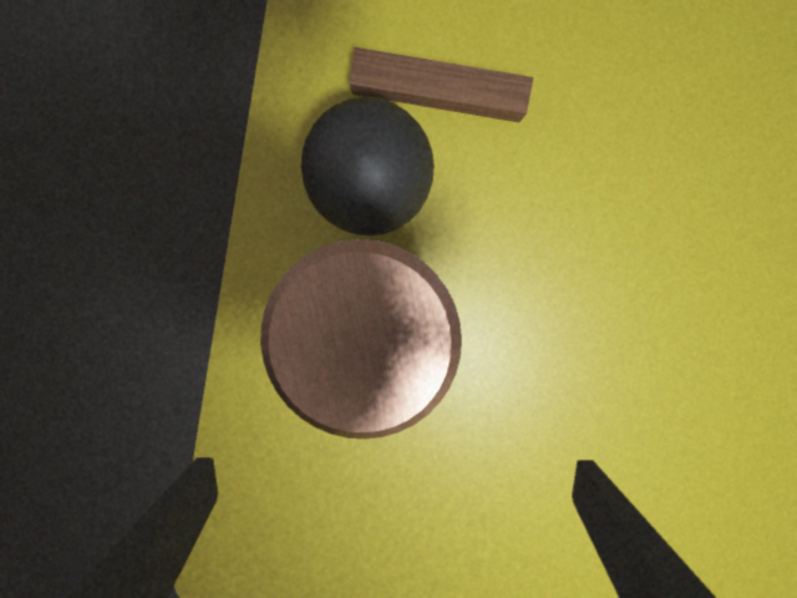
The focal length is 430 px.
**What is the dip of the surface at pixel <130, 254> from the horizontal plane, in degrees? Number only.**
0

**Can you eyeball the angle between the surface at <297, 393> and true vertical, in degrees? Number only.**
90

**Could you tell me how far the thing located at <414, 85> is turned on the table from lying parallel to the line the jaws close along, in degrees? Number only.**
9

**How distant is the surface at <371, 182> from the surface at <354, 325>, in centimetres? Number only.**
8

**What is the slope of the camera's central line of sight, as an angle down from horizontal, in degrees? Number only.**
84

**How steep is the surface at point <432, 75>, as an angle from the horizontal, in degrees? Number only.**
0

